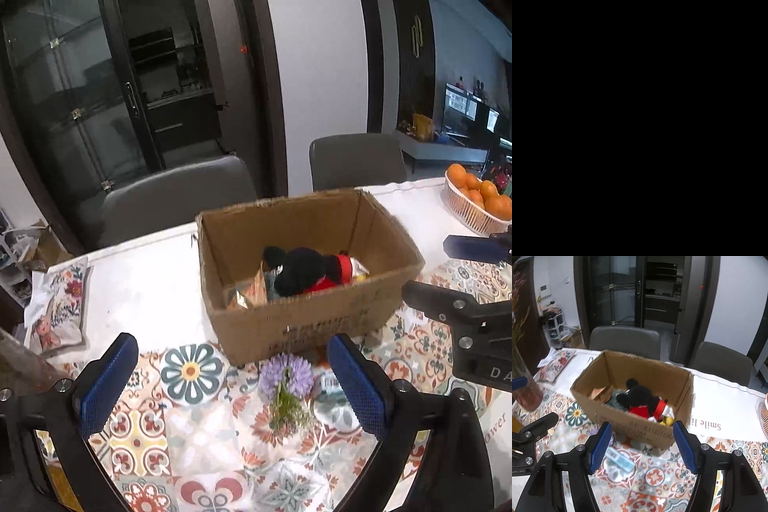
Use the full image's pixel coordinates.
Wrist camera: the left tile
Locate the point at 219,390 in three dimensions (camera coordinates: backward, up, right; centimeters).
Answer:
(-28.3, -17.7, -4.6)

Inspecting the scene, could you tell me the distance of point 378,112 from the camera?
2.30m

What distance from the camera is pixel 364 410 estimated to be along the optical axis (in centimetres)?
7.0

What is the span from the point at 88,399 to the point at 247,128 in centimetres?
159.9

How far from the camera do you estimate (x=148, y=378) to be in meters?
0.29

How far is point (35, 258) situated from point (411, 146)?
3412 millimetres

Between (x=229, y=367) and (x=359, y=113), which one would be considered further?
(x=359, y=113)

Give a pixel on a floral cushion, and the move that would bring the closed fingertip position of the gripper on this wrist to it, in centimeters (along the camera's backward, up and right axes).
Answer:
[58,303], offset (-20.4, -4.2, -35.0)

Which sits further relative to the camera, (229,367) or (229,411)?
(229,367)

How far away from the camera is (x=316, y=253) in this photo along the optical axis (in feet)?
1.08

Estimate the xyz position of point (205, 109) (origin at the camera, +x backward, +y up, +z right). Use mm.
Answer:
(-2609, 1862, -585)

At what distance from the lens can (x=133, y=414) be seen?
25.3cm

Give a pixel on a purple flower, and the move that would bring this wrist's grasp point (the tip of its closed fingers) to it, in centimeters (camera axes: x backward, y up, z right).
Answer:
(286,373), offset (-12.2, -9.1, 5.0)

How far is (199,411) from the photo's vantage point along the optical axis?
0.859 ft

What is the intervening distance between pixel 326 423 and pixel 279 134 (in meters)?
1.34

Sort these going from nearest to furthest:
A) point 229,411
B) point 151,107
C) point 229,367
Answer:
1. point 229,411
2. point 229,367
3. point 151,107

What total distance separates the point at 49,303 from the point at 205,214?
354 millimetres

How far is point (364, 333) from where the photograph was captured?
12.25 inches

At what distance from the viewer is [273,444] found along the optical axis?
0.742 feet
